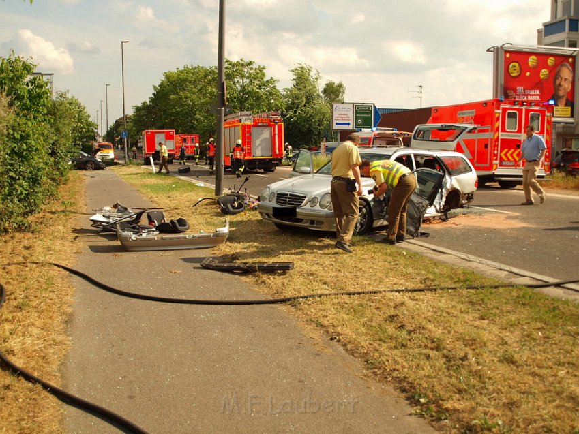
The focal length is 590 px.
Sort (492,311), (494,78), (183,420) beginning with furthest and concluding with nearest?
(494,78)
(492,311)
(183,420)

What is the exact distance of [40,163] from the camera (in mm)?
11013

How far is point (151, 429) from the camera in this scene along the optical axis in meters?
3.44

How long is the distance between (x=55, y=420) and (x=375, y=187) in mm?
5926

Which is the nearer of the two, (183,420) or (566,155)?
(183,420)

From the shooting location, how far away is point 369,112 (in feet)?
147

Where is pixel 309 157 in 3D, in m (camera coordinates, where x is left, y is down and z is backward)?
(-0.40, -1.21, -12.02)

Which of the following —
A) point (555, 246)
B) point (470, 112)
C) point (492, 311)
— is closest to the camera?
point (492, 311)

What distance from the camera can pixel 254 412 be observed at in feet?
11.9

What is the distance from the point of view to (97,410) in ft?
11.9

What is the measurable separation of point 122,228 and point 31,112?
4.52m

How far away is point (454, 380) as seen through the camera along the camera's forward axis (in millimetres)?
3897

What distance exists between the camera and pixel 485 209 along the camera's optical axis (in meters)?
13.5

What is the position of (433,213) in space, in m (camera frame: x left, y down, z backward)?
(-2.66, -0.06, -10.89)

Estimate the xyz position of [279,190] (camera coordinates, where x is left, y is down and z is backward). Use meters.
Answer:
(0.17, -0.44, -9.66)

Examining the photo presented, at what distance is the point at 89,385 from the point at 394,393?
2059 millimetres

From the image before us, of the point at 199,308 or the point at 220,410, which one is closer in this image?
the point at 220,410

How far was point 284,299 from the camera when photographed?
5902mm

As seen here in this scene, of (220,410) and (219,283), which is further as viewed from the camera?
(219,283)

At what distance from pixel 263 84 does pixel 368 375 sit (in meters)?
53.7

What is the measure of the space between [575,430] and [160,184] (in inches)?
762

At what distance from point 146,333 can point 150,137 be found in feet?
155

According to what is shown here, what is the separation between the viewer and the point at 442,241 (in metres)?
9.38
